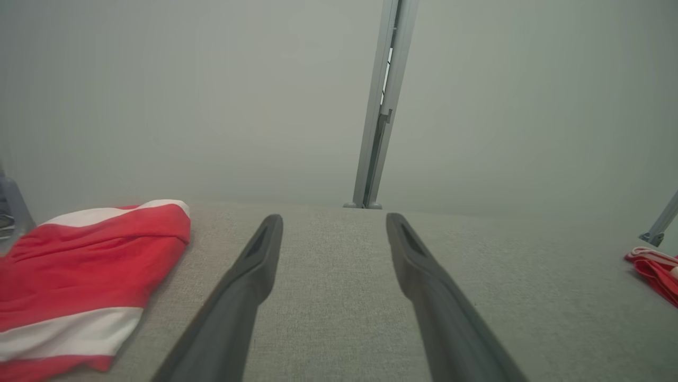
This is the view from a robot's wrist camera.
Query: distance from point 315,328 to point 507,48 in cm? Tell me briefly.
Result: approx 71.8 cm
Query: distance from point 278,64 to point 404,70 in cm? Tell me briefly.
Result: approx 28.6 cm
Query: distance from point 320,287 to point 460,110 in cm? Tell me briefly.
Result: approx 59.3 cm
Query: Work out how far point 507,48 is from the camera's viewpoint. I need it in cm. Tell me briefly.
Result: Close to 58.7 cm.
